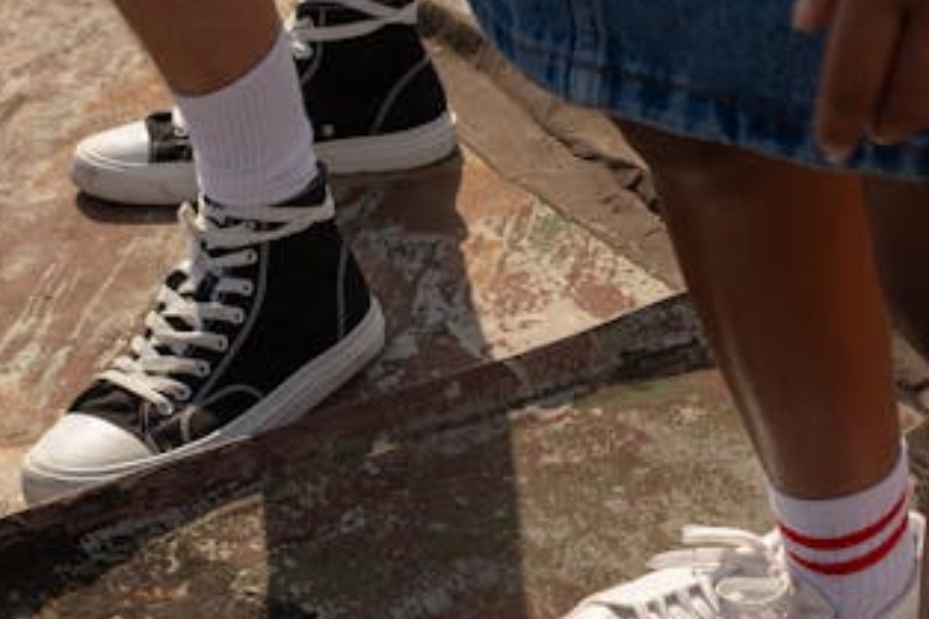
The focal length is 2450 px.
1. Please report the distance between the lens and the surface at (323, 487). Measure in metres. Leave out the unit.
1.51
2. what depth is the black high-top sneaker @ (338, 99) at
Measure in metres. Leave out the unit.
1.73
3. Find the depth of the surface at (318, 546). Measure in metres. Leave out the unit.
1.47
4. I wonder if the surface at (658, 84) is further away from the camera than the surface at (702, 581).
No
